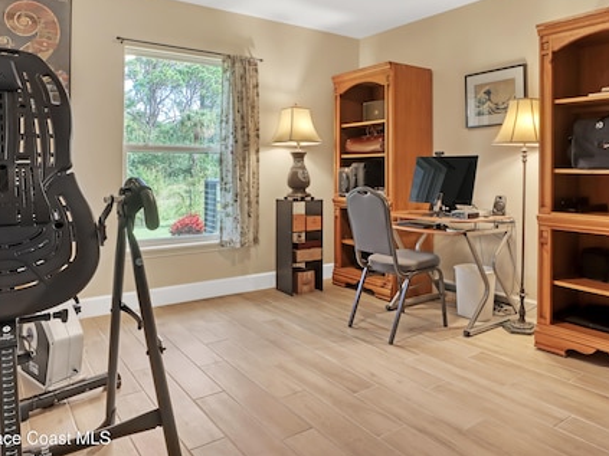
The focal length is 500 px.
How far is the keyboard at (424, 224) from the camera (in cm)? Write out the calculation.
Opposite edges: (397, 221), (446, 227)
True span: about 36.2 cm
Apparent span = sqrt((446 - 397)^2 + (227 - 221)^2) = 49 px
Distance from the camera = focal length * true span / apparent span = 500 * 36.2 / 49 = 369.4 cm
